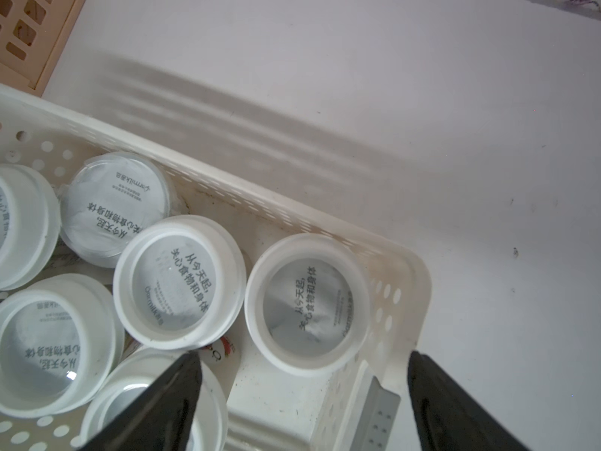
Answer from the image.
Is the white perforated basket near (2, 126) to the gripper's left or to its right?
Left
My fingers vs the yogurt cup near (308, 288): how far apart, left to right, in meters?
Right 0.004 m
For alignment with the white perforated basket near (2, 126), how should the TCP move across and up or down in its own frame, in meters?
Left 0.201 m, then up 0.067 m
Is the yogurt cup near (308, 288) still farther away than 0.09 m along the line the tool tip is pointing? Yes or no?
No
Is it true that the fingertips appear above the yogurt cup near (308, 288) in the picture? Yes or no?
No
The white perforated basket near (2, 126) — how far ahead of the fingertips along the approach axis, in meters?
0.115 m
